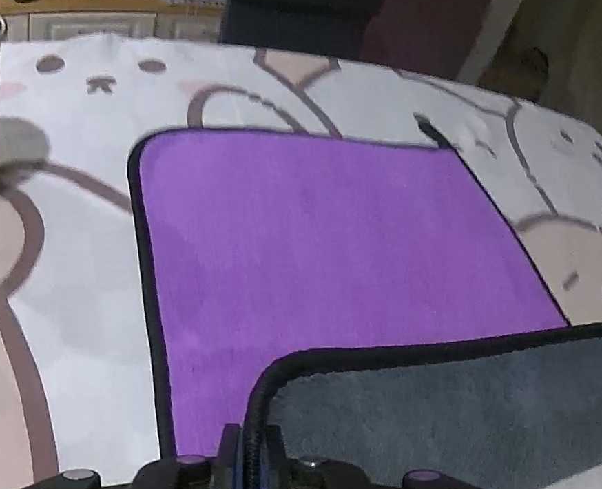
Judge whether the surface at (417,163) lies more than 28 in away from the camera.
no
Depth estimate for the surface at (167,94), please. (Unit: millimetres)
393 mm
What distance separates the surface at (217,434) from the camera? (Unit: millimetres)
210 mm
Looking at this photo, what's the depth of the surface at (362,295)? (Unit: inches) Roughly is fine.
12 in
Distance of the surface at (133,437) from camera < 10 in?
yes
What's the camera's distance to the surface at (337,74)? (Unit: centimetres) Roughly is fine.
51 cm
